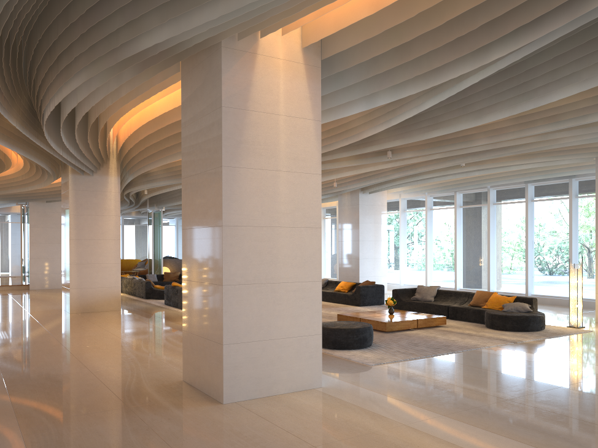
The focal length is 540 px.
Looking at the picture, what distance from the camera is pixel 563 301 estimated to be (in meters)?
14.7

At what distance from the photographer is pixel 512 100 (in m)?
7.49

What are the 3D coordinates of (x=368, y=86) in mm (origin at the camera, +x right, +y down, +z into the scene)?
(885, -1736, 6975)

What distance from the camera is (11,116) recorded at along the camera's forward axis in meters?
8.29

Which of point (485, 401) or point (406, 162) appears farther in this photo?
point (406, 162)

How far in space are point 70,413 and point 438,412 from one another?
3665 mm

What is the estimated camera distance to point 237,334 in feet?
18.9

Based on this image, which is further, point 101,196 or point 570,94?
point 101,196

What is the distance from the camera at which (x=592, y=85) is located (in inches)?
249

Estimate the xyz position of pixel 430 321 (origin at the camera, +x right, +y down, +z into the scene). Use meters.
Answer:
(2.63, 1.95, 10.73)

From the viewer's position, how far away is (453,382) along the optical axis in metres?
6.45

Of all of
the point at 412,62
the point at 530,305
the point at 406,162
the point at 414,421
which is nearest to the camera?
the point at 414,421

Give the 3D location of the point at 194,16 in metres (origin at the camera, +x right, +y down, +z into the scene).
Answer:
(-0.88, -1.74, 4.70)

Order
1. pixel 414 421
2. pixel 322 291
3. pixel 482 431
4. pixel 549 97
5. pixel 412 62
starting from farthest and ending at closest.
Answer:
pixel 322 291 → pixel 549 97 → pixel 412 62 → pixel 414 421 → pixel 482 431

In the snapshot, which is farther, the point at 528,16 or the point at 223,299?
the point at 223,299

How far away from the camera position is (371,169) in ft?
43.5

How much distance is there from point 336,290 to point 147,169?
654cm

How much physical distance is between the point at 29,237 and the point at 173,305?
10345 millimetres

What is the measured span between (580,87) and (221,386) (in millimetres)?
5425

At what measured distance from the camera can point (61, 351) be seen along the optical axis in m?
8.69

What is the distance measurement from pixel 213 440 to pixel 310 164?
320cm

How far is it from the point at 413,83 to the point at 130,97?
4.23 meters

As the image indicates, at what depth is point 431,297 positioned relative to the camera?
43.3 feet
